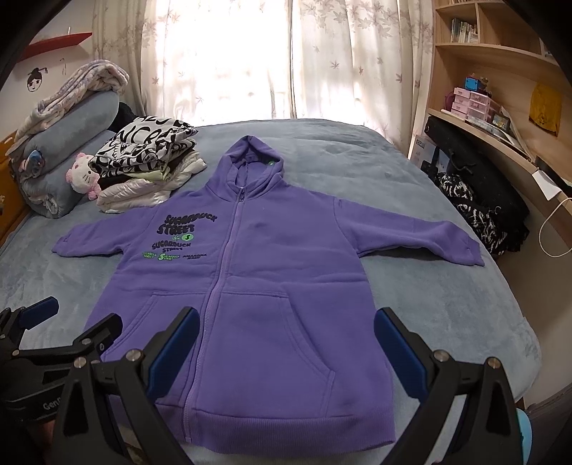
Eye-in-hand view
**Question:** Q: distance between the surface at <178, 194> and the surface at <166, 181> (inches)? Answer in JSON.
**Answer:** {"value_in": 2.3}

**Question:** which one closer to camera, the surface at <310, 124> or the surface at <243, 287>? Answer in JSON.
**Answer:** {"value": "surface at <243, 287>"}

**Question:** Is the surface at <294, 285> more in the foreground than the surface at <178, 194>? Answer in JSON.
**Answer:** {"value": true}

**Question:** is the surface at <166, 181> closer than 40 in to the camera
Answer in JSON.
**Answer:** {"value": true}

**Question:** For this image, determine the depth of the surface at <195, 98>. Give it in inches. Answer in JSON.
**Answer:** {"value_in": 43.1}

